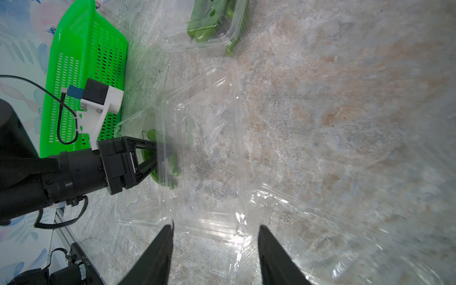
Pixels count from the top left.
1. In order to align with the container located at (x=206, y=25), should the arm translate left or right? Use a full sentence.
The container located at (x=206, y=25) is positioned to the gripper's left.
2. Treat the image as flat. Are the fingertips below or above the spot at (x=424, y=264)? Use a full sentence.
In the image, the fingertips are above the spot at (x=424, y=264).
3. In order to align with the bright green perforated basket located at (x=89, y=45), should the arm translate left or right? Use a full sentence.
The bright green perforated basket located at (x=89, y=45) is positioned to the gripper's left.
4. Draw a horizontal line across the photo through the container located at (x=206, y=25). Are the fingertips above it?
No.
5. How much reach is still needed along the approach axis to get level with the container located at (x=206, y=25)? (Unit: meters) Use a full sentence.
The approach-axis offset between the TCP and the container located at (x=206, y=25) is 0.204 m.
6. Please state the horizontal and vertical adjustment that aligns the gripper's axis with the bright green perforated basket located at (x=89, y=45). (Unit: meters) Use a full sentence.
To center the bright green perforated basket located at (x=89, y=45) on the tool axis, the gripper moves 0.263 m left and 0.107 m up.
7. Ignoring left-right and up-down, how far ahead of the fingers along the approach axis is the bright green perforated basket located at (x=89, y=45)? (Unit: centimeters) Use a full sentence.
The approach depth from the fingertips to the bright green perforated basket located at (x=89, y=45) is about 30.6 cm.
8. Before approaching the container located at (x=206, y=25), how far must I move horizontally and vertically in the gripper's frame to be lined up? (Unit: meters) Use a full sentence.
In the end effector's frame, pointing the fingers straight at the container located at (x=206, y=25) calls for a shift of 0.018 m left and 0.125 m up.
